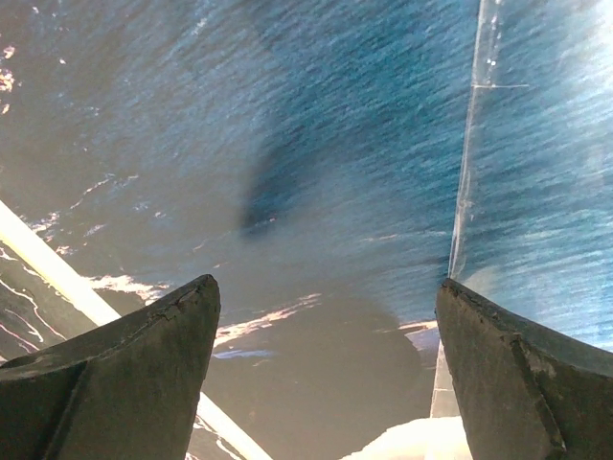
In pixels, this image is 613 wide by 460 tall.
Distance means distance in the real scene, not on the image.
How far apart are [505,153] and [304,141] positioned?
0.058m

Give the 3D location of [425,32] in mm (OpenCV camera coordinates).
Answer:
(30, -49, 101)

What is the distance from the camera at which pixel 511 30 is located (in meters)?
0.095

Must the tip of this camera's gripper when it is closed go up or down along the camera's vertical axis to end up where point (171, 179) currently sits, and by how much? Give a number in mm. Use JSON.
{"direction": "up", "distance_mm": 37}

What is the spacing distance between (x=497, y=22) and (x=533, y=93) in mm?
20

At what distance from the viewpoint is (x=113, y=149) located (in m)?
0.147

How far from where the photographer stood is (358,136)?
121 mm

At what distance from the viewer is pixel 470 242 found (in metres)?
0.132

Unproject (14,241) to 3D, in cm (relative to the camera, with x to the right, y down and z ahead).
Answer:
(-13.1, 0.5, 19.4)

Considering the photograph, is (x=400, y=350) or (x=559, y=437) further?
(x=400, y=350)

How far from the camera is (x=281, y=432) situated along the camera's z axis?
9.53 inches

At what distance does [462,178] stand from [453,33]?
4.1 centimetres

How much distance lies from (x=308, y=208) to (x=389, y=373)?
0.091 meters

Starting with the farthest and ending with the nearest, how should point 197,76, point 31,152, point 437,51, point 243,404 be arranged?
point 243,404 → point 31,152 → point 197,76 → point 437,51

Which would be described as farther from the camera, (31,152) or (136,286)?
(136,286)

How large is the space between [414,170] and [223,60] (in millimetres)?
63

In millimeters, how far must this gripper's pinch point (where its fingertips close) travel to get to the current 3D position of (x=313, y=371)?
68

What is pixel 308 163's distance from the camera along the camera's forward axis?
0.131 metres

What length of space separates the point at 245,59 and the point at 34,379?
0.300 feet

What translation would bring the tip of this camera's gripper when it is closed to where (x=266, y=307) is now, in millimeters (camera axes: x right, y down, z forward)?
(-24, 13, 28)

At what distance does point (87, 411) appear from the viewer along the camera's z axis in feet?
0.237

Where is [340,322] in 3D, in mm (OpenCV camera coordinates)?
(14, 38, 171)

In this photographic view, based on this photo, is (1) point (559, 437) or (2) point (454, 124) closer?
(1) point (559, 437)

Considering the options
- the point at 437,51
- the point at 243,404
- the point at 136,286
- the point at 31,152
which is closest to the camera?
the point at 437,51

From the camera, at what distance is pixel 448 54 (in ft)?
0.334

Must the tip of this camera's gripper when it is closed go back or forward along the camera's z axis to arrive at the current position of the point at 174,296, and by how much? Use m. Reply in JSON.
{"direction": "back", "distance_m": 0.026}

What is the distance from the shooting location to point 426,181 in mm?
124
